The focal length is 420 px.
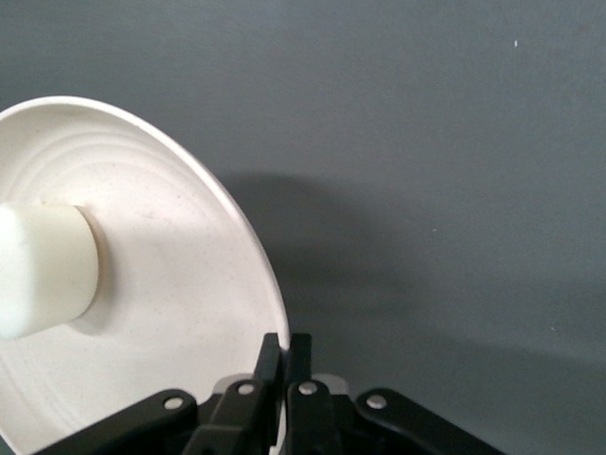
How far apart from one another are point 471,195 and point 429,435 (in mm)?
171

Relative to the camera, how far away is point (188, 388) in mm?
187

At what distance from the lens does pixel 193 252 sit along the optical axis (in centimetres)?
17.5

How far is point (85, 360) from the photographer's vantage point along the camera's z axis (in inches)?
8.05

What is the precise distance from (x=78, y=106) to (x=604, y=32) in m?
0.251

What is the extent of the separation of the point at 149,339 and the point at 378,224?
14.3cm

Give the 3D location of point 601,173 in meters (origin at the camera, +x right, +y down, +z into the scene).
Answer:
(0.162, -0.029, 0.221)

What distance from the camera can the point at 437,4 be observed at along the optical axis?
0.222 m

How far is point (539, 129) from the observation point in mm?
223

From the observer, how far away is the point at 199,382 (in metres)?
0.184

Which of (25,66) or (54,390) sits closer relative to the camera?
(54,390)

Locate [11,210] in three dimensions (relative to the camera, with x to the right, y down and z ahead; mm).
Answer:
(-119, -7, 167)

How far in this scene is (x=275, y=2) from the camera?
0.790 feet

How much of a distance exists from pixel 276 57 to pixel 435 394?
0.236 m

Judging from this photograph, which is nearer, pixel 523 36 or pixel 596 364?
pixel 523 36

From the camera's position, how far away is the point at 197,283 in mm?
177

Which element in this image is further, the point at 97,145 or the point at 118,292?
the point at 118,292

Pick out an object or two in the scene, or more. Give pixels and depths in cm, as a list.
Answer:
- bun (36, 270): 16.7 cm
- plate (173, 313): 18.5 cm
